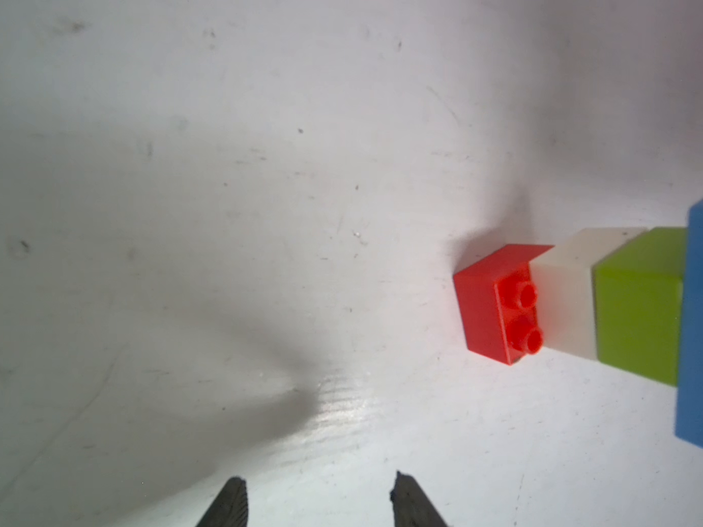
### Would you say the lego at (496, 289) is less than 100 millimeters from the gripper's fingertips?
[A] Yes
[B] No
[A]

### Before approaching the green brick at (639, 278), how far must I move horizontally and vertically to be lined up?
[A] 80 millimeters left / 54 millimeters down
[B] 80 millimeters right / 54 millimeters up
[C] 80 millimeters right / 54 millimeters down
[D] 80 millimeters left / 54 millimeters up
[B]

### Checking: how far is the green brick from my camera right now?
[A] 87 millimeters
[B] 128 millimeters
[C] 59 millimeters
[A]

